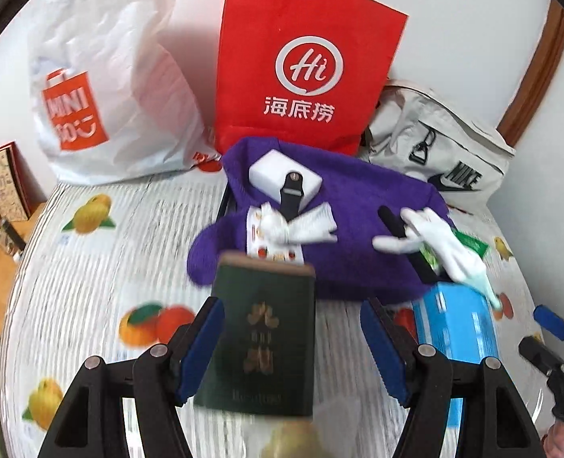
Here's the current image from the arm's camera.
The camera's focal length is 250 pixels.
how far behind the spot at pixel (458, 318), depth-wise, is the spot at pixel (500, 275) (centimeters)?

13.5 centimeters.

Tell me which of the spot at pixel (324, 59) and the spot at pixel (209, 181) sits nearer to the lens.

The spot at pixel (324, 59).

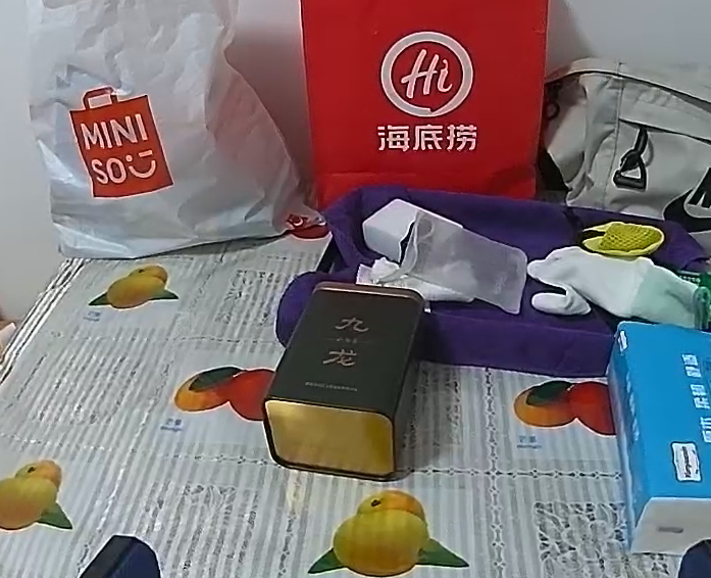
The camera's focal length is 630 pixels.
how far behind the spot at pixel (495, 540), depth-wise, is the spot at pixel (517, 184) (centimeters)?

29.1 centimeters.

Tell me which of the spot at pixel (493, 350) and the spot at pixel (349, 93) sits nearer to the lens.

The spot at pixel (493, 350).

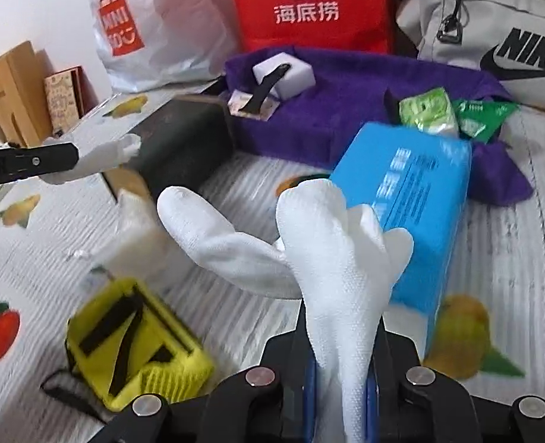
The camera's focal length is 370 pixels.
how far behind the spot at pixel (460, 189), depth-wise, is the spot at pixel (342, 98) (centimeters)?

21.7 centimeters.

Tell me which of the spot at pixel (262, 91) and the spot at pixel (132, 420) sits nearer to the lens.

The spot at pixel (132, 420).

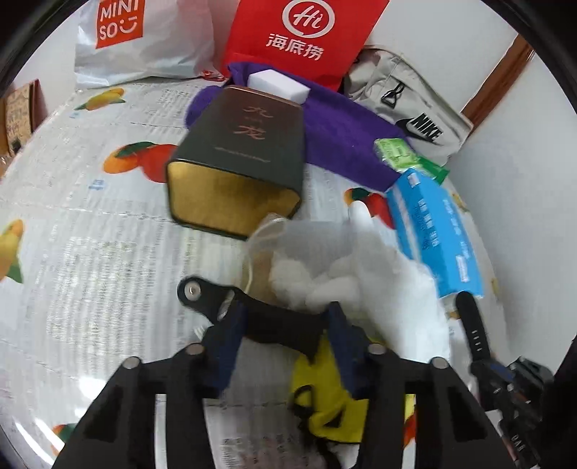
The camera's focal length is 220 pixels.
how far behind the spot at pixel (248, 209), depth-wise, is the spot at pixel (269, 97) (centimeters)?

2.9 centimeters.

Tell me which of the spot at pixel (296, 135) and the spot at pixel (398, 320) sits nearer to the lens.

The spot at pixel (398, 320).

